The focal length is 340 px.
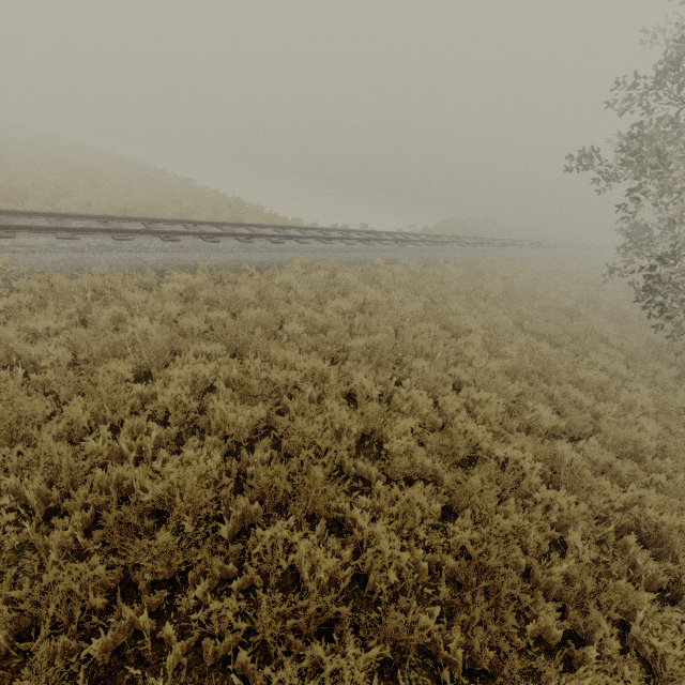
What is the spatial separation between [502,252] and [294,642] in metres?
25.4

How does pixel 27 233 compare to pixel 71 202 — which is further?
pixel 71 202

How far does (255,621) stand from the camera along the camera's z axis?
2.86 m

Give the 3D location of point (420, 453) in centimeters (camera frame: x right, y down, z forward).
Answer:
(108, 154, 477)

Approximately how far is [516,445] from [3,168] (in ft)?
77.0

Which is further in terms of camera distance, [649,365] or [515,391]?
[649,365]

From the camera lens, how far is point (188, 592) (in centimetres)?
305

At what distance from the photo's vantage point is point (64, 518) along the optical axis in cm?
328

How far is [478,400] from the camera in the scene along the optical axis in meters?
6.25

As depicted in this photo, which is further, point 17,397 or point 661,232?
point 661,232

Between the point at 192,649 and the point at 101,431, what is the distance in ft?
8.42

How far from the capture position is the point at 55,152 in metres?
23.8

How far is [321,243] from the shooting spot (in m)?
14.0

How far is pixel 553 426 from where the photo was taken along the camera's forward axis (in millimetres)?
6410

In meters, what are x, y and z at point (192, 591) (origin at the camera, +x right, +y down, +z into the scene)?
(-1.33, 2.20, 3.03)

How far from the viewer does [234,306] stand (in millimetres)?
8000

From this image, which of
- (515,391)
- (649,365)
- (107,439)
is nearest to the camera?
(107,439)

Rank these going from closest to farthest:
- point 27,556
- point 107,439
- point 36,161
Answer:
point 27,556, point 107,439, point 36,161

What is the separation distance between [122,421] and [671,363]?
14.0 m
